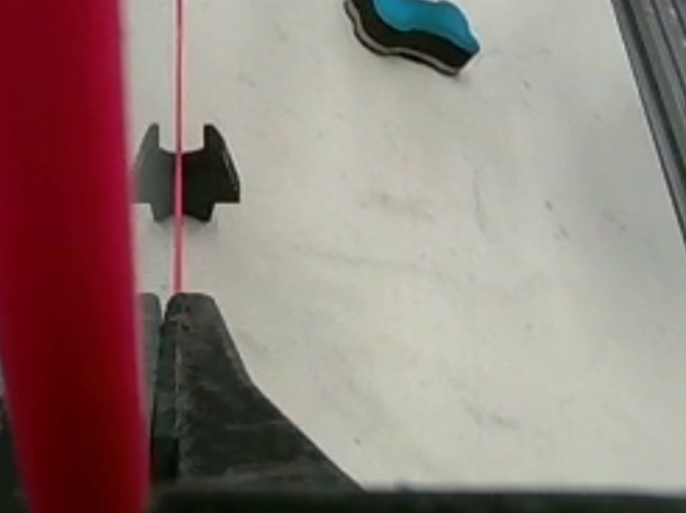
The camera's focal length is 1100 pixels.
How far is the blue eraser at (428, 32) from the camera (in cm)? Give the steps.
True size ≈ 7.5 cm
Edge pixels: (346, 3), (477, 50)
Apparent size = sqrt((477 - 346)^2 + (50 - 3)^2) = 139 px
Depth = focal length * true size / apparent size = 1100 * 7.5 / 139 = 59.4 cm
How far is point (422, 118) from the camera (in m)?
0.547
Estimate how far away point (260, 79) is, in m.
0.493
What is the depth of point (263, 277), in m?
0.414
